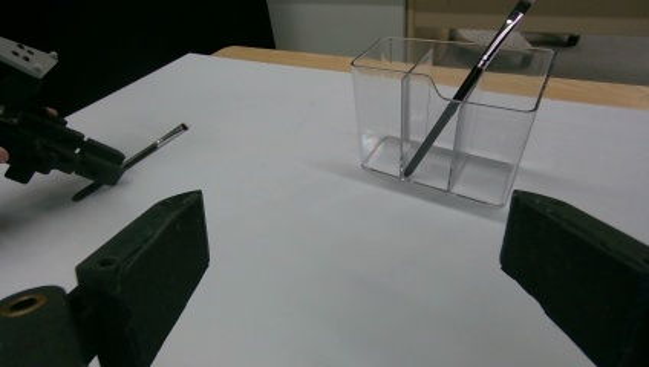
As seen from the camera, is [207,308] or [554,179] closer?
[207,308]

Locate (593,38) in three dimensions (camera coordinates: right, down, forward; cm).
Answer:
(140.1, -75.5, 171.1)

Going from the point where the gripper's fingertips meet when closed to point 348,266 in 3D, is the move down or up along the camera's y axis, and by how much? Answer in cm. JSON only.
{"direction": "down", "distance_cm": 5.1}

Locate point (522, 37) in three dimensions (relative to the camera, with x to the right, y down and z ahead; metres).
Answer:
(0.981, -0.722, 1.618)

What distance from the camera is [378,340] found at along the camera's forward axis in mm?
196

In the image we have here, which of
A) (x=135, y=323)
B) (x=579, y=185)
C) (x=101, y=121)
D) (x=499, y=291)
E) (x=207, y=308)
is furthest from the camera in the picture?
(x=101, y=121)

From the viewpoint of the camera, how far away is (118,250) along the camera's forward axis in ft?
0.21

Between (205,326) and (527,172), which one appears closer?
(205,326)

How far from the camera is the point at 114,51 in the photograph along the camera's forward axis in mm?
1247

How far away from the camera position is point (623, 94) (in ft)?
1.22

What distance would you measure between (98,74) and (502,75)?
1.41 meters

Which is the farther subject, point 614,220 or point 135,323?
point 614,220

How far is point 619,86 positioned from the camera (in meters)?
0.38

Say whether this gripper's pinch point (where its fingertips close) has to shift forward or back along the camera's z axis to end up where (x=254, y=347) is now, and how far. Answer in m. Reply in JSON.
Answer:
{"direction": "forward", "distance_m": 0.091}

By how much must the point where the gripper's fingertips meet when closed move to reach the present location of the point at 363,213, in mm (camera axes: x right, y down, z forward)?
(24, 16, 160)

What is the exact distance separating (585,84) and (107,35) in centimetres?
144.7

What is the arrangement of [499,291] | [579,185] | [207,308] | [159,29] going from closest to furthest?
[499,291] < [207,308] < [579,185] < [159,29]

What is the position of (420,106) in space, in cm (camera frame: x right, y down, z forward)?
(6.9, -5.5, 23.6)

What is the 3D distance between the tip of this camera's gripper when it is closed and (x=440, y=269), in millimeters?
141

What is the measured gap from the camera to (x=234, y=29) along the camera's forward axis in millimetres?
1536

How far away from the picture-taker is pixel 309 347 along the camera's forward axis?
198mm

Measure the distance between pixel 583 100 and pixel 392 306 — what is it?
1.139 feet

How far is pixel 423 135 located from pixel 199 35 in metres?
1.56

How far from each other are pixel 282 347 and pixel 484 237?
157 mm

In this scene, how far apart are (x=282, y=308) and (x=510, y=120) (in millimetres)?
189

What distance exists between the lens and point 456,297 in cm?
20.8

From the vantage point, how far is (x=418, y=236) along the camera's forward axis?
24.7 centimetres
